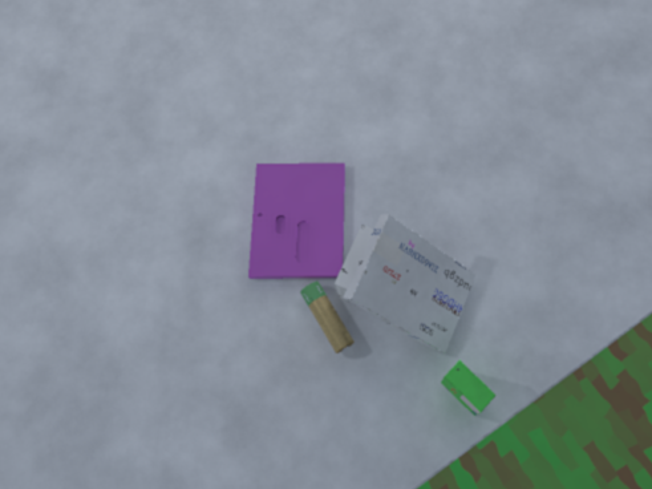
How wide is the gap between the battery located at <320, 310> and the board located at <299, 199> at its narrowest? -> around 0.2 in
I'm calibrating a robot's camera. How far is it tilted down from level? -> around 73 deg
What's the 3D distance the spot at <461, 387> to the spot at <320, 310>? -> around 6.1 in
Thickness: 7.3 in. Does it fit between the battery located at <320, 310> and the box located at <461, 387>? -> no
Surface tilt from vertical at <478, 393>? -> around 90 deg
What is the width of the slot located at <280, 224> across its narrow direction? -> around 0.4 in
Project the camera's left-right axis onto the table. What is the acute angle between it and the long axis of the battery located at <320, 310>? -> around 60 deg
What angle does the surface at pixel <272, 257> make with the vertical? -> around 90 deg
